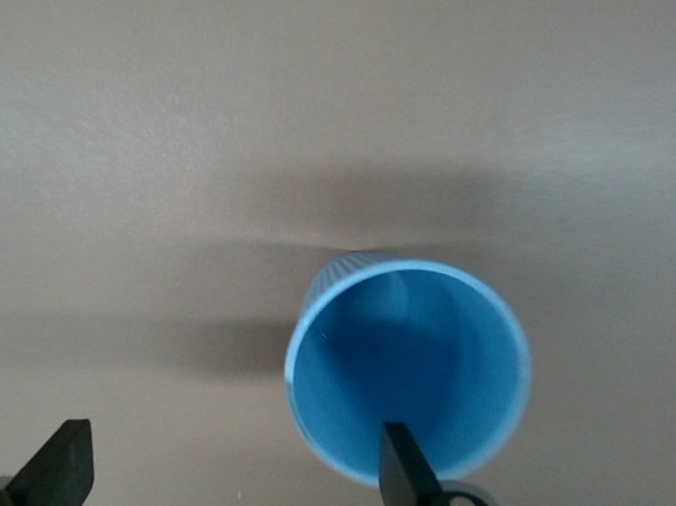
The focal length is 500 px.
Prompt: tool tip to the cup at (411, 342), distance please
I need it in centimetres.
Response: I estimate 13.0 centimetres.

